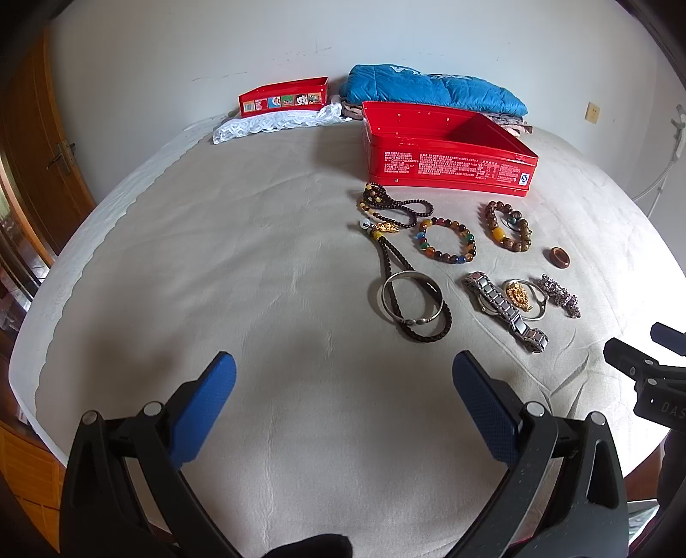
Query: Not the pixel distance, the real one: how far is the spot at pixel <195, 277> from the spot at pixel <519, 337>?
a) 30.1 centimeters b) 65.1 centimeters c) 140.8 centimeters
Result: a
Query: Does the spot at pixel <195, 277> appear closer to the camera than the spot at pixel <519, 337> in this picture?
a) No b) Yes
Result: a
Query: Along the viewing direction, how far away is the spot at pixel <440, 355>?
a) 77.5 centimeters b) 47.2 centimeters c) 28.8 centimeters d) 17.6 centimeters
Result: d
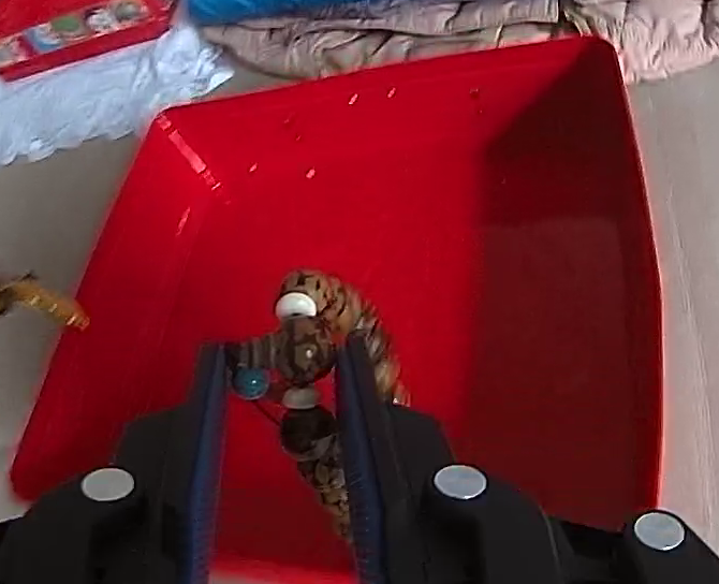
Query: Not the pixel distance, the real one: how far is the spot at pixel <531, 317> from the spot at pixel <382, 553>?
a) 13.7 centimeters b) 5.1 centimeters c) 8.4 centimeters d) 22.3 centimeters
Result: d
Query: Does the spot at pixel <531, 317> appear closer to the camera than the spot at pixel <382, 553> in this picture?
a) No b) Yes
Result: a
Query: Along the viewing direction, how far away is the spot at pixel <434, 408>?
a) 7.1 centimeters b) 28.2 centimeters c) 11.3 centimeters d) 17.8 centimeters
Result: b
